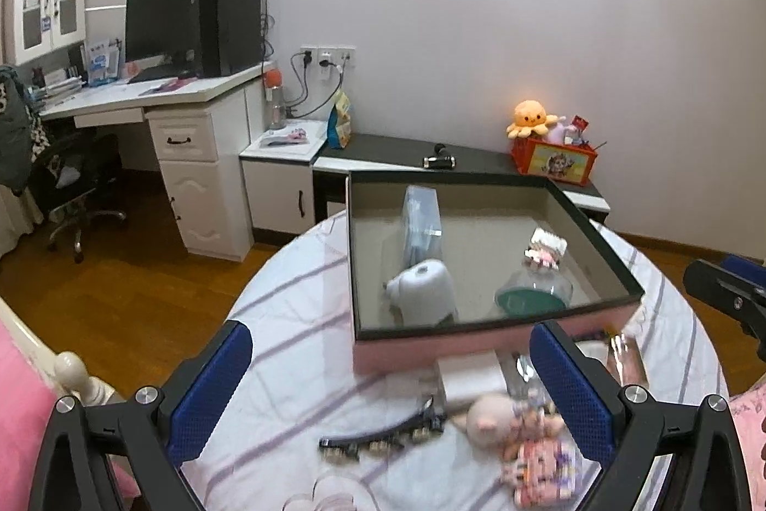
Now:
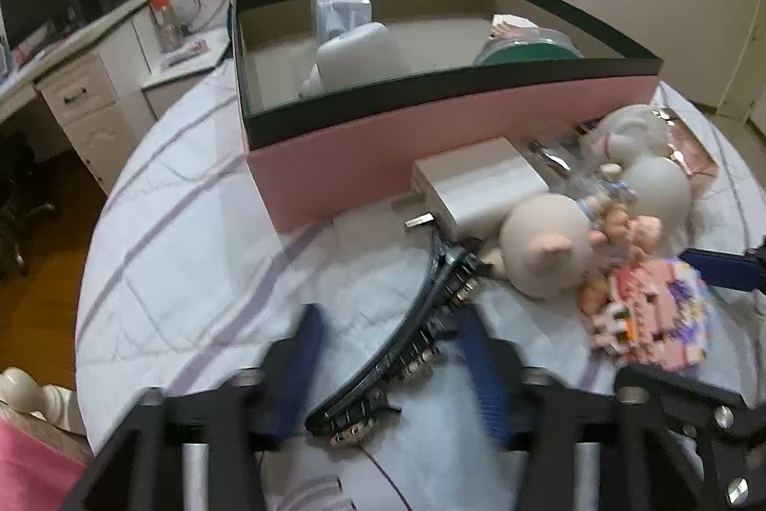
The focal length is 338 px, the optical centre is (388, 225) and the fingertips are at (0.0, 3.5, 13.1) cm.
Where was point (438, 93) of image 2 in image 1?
[463, 330]
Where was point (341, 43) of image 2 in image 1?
[415, 281]
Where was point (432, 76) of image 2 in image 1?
[461, 325]
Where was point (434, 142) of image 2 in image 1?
[451, 352]
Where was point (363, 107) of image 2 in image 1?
[418, 333]
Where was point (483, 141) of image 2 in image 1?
[482, 352]
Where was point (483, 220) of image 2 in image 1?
[461, 400]
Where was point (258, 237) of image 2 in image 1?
[343, 374]
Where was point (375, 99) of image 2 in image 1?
[426, 331]
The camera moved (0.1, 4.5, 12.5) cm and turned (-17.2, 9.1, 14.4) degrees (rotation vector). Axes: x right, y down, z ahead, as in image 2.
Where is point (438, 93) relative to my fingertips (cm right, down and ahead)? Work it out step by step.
In image 1: (463, 330)
Lens distortion: too large to triangulate
Estimated depth ≈ 12.4 cm
Right of the camera ≈ 2.0 cm
Down from the camera ≈ -5.1 cm
From the fingertips = (right, down, depth) - fingertips = (2.0, -5.1, 12.4) - (0.0, 3.5, 13.1) = (2.0, -8.6, -0.7) cm
Is that point where the fingertips would close? no
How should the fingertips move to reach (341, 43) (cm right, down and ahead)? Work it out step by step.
In image 1: (415, 281)
Lens distortion: too large to triangulate
Estimated depth ≈ 13.6 cm
Right of the camera ≈ -2.1 cm
Down from the camera ≈ -8.2 cm
From the fingertips = (right, down, depth) - fingertips = (-2.1, -8.2, 13.6) - (0.0, 3.5, 13.1) = (-2.1, -11.7, 0.5) cm
Is that point where the fingertips would close? no
